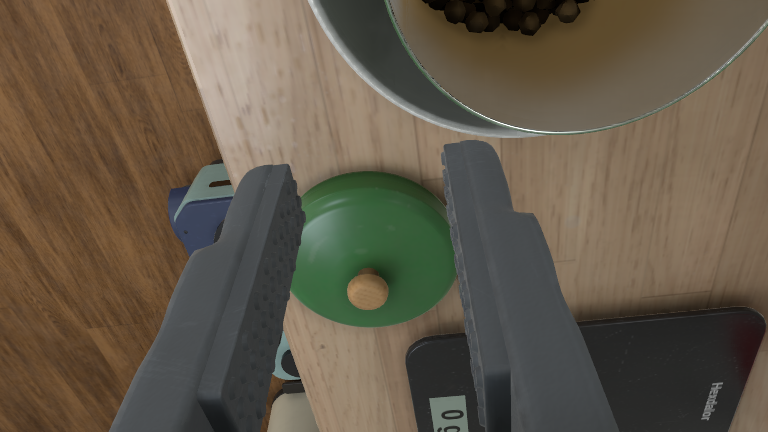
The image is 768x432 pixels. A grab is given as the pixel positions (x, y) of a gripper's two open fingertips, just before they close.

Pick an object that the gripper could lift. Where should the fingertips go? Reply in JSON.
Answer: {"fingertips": [[327, 274], [408, 275]]}

